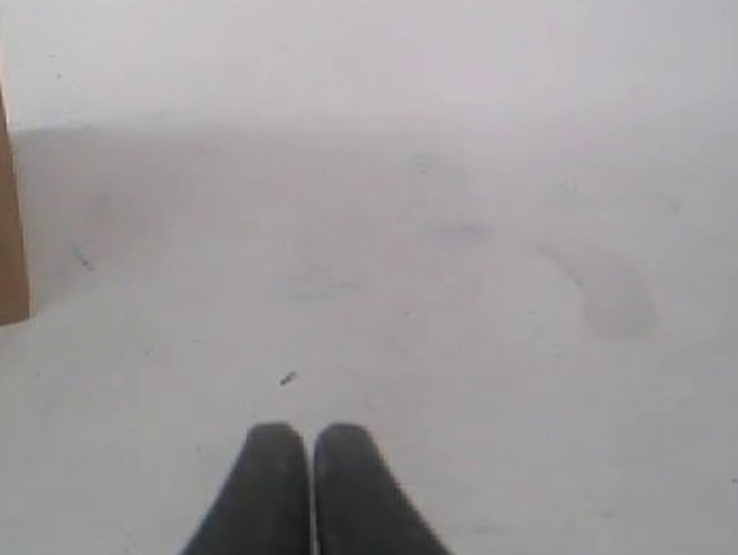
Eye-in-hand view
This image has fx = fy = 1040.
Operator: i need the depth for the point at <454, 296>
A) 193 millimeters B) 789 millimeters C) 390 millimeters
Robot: C)
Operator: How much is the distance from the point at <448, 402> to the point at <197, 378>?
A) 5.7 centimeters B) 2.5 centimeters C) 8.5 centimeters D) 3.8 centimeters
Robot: C)
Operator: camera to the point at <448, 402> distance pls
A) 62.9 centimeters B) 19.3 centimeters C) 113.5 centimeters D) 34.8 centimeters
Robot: D)
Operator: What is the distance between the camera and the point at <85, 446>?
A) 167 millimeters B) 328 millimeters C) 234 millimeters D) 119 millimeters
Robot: B)
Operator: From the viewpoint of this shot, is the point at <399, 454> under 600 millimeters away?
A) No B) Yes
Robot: B)
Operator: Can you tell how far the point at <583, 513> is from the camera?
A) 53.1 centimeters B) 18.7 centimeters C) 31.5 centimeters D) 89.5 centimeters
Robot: C)
